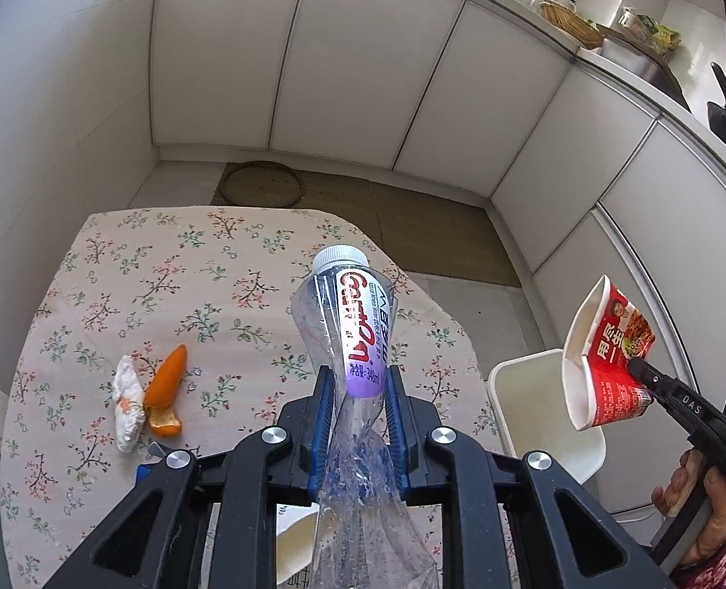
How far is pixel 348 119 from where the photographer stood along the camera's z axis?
81.7 centimetres

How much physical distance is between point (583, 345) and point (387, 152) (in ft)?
2.83

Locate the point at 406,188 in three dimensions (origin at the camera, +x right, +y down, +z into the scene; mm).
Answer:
(156, -378, 1070)

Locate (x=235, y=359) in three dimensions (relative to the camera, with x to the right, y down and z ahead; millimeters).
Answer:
(-134, 69, 310)

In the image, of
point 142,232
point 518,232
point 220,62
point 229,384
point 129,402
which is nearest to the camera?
point 129,402

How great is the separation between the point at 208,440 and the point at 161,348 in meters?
0.11

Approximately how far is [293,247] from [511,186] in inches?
35.03

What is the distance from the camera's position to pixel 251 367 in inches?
12.29

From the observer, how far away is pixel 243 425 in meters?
0.27

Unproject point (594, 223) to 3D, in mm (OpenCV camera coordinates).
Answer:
(596, -185, 639)

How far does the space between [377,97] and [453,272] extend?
556mm

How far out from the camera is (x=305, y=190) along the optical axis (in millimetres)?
928

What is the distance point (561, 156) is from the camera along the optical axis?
29.08 inches

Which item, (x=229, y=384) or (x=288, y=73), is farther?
(x=288, y=73)

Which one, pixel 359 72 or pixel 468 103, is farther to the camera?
pixel 468 103

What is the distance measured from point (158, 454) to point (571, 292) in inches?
35.58

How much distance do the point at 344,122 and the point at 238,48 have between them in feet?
1.26

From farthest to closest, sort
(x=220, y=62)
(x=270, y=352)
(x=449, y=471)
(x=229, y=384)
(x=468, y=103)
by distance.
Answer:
1. (x=468, y=103)
2. (x=220, y=62)
3. (x=270, y=352)
4. (x=229, y=384)
5. (x=449, y=471)

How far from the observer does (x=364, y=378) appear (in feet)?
0.36

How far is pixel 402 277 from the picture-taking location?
1.493 ft

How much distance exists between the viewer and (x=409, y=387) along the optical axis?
0.35 metres

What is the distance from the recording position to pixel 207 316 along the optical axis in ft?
1.05

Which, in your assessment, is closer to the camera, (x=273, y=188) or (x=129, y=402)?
(x=129, y=402)
